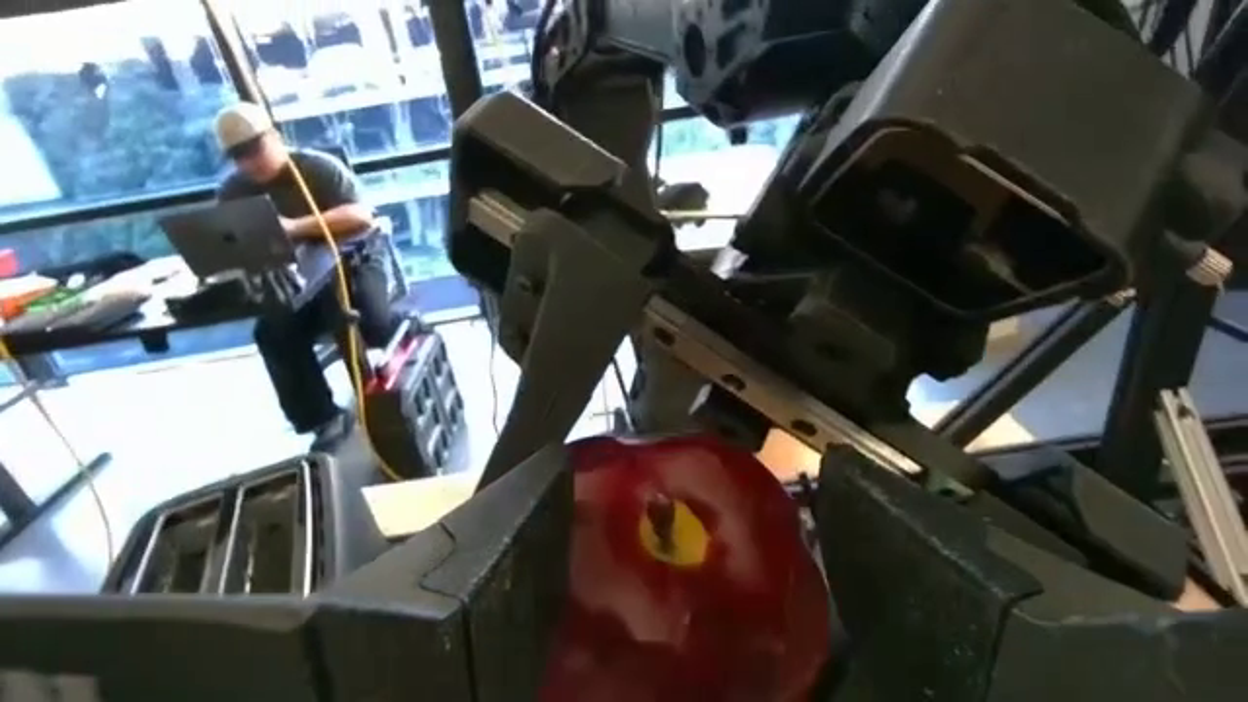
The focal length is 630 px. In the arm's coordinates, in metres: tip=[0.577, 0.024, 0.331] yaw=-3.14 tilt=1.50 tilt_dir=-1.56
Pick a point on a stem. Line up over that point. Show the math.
Stem: pixel (663, 521)
Spot straight below the gripper: (690, 486)
Offset right in the image ≈ -0.005 m
Offset up in the image ≈ -0.006 m
Image right, in the arm's axes = (cos(yaw), sin(yaw)) = (cos(-3.14), sin(-3.14)) = (-1.000, -0.002)
Image up, in the arm's axes = (-sin(yaw), cos(yaw)) = (0.002, -1.000)
Move = offset right * image right + offset up * image up = -0.005 * (-1.000, -0.002) + (-0.006) * (0.002, -1.000) = (0.005, 0.006) m
New position = tip + move = (0.577, 0.024) + (0.005, 0.006) = (0.582, 0.030) m
Length of the move = sqrt(0.005^2 + 0.006^2) = 0.008 m
Lined up already (within 0.02 m)? 0.008 < 0.02, so yes
